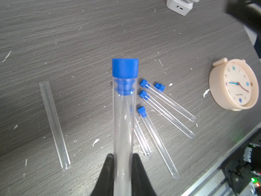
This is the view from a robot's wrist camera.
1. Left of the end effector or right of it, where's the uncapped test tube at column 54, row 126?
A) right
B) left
B)
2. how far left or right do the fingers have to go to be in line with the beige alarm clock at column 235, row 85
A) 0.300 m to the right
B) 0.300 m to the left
A)
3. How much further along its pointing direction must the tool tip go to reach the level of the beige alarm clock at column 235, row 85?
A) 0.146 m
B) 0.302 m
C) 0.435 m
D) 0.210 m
D)
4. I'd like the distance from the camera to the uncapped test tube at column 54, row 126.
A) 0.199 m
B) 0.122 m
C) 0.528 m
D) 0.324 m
A)
